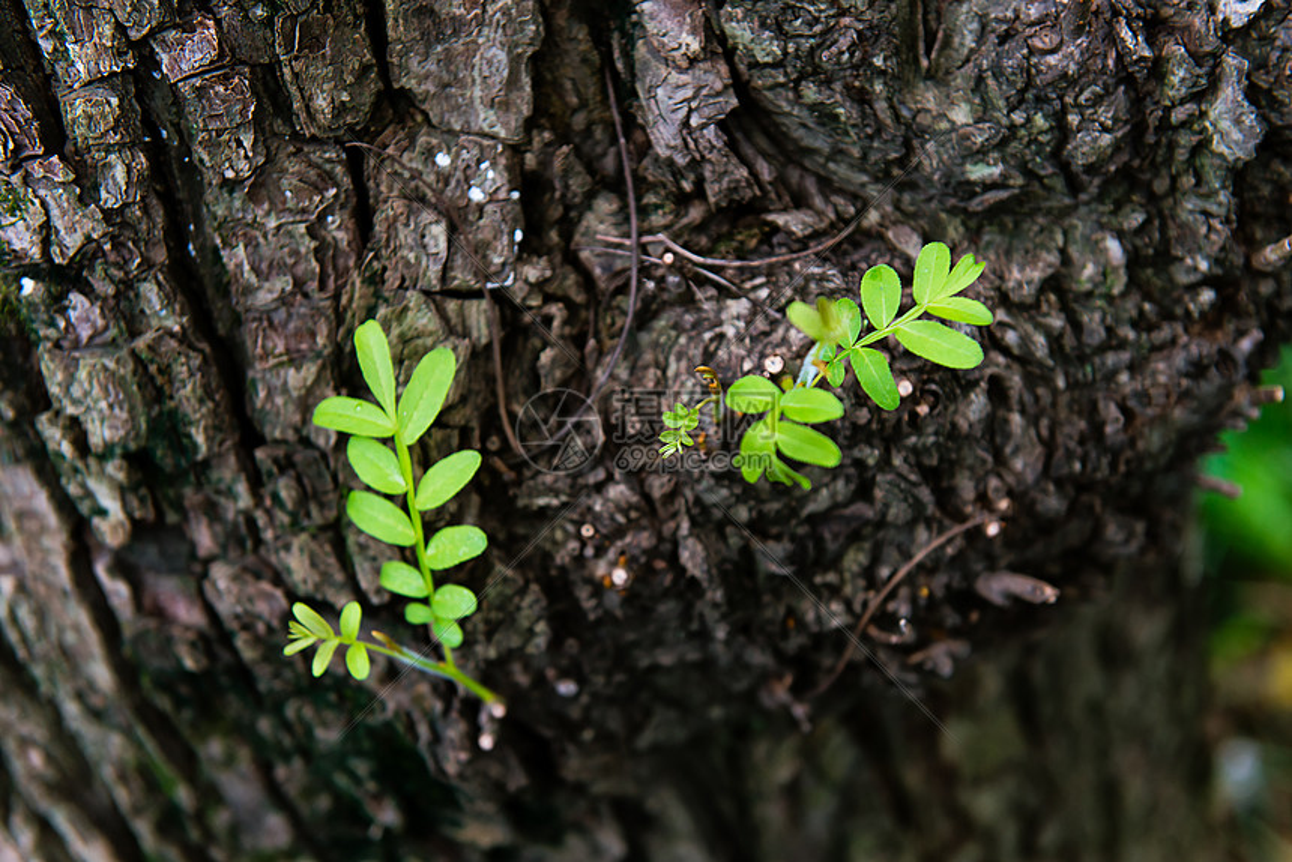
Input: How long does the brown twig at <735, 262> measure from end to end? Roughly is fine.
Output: Roughly 5cm.
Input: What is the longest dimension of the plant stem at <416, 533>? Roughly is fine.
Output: Roughly 4cm.
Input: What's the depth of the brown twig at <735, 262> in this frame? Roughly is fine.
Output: Roughly 20cm.
